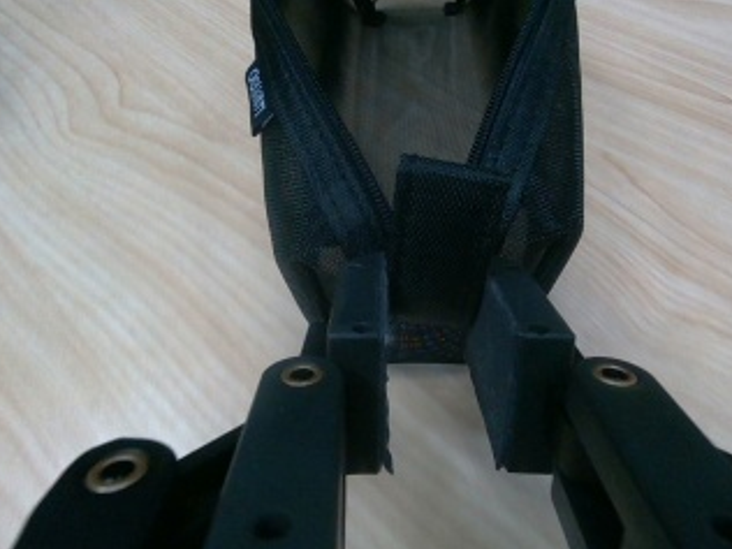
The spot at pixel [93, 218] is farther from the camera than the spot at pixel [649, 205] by 0.027 metres.
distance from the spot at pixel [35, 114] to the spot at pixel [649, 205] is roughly 0.274 metres
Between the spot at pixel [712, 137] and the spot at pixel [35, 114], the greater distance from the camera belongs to the spot at pixel [35, 114].
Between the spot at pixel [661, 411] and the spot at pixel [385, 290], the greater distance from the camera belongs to the spot at pixel [385, 290].
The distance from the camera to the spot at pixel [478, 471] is 0.136 metres.
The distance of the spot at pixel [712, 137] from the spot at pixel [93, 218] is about 0.246 metres.
